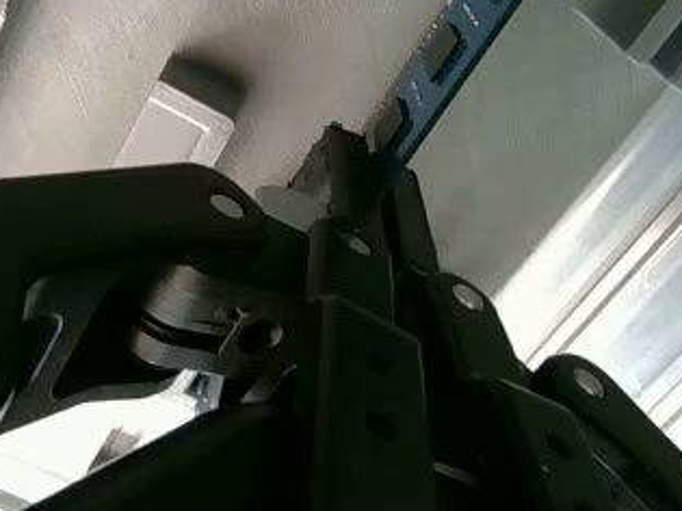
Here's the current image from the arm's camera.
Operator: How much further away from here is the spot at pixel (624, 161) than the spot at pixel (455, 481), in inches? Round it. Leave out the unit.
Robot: 4
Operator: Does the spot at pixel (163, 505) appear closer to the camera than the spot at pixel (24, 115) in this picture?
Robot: yes
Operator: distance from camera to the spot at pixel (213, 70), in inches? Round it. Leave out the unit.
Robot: 7
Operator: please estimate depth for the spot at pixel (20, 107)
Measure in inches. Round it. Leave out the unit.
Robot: 7
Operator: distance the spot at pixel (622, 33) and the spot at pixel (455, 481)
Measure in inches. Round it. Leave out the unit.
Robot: 4
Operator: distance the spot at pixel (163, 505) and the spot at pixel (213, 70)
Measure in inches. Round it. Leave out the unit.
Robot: 5
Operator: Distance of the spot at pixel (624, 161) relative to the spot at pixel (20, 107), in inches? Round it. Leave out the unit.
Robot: 5
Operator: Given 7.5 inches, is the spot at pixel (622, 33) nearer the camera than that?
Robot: yes
